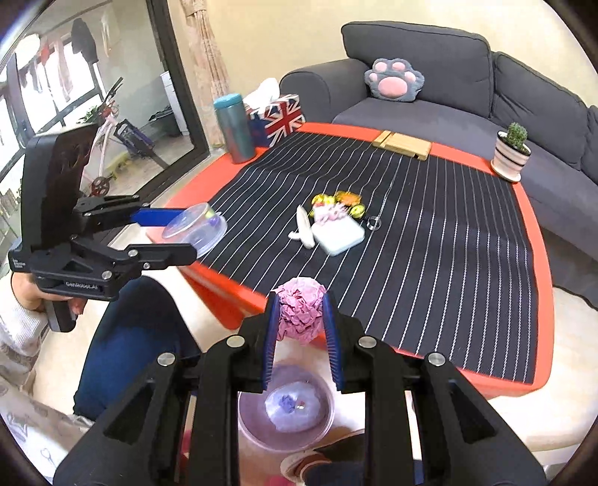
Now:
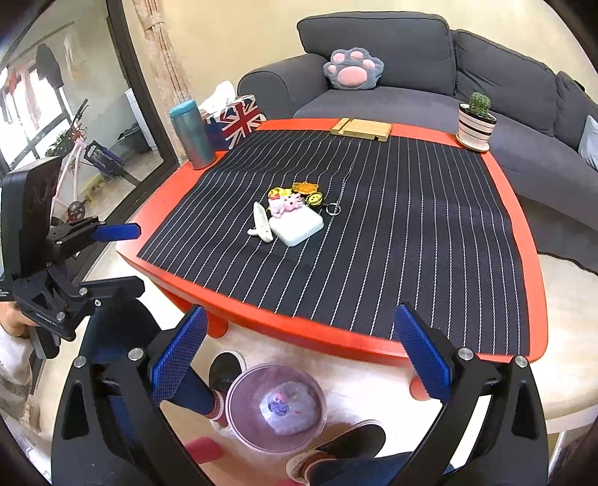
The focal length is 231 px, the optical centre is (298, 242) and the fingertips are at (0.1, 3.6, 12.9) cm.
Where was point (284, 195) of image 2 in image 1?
[329, 203]
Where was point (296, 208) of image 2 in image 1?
[339, 217]
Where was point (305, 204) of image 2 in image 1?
[348, 214]
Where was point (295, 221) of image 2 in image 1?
[337, 231]
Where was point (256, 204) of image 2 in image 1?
[300, 208]
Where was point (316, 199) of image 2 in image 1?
[358, 211]
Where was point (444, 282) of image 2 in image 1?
[468, 308]
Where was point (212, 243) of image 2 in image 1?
[251, 241]
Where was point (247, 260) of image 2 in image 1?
[287, 263]
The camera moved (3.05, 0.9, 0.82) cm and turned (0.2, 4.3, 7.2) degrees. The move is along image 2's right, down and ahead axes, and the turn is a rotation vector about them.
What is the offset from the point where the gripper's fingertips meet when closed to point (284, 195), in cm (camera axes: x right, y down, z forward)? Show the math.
Same point in image 1: (329, 203)
Lens distortion: small
Corrected for the turn = (329, 203) rotated by (-0.2, -4.3, -7.2) degrees = (306, 202)
Shift in x = 306 - 284 = 22 px
Pixels from centre = 306 - 298 = 8 px
Depth = (focal length * move right - pixels from centre * move ahead) / shift = (231 * 3.05 - 8 * 0.82) / 22 = (704.55 - 6.56) / 22 = 697.99 / 22 = 31.7 cm
Right of the camera = (x - centre x) * depth / focal length = (284 - 298) * 31.7 / 231 = -1.9 cm
Down from the camera = (y - centre y) * depth / focal length = (195 - 242) * 31.7 / 231 = -6.4 cm
Offset = (right, down, depth) - fingertips = (-1.9, -6.4, 31.7) - (0.1, 3.6, 12.9) = (-2.0, -10.0, 18.8) cm
Is that point where the fingertips would close? no
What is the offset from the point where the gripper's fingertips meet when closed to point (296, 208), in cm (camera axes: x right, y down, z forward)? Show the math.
Same point in image 1: (339, 217)
Lens distortion: small
Corrected for the turn = (339, 217) rotated by (-0.2, -4.3, -7.2) degrees = (318, 214)
Shift in x = 318 - 296 = 22 px
Pixels from centre = 318 - 298 = 20 px
Depth = (focal length * move right - pixels from centre * move ahead) / shift = (231 * 3.05 - 20 * 0.82) / 22 = (704.55 - 16.4) / 22 = 688.15 / 22 = 31.3 cm
Right of the camera ≈ -0.4 cm
Down from the camera ≈ -4.7 cm
Offset = (right, down, depth) - fingertips = (-0.4, -4.7, 31.3) - (0.1, 3.6, 12.9) = (-0.5, -8.3, 18.4) cm
Is that point where the fingertips would close? no
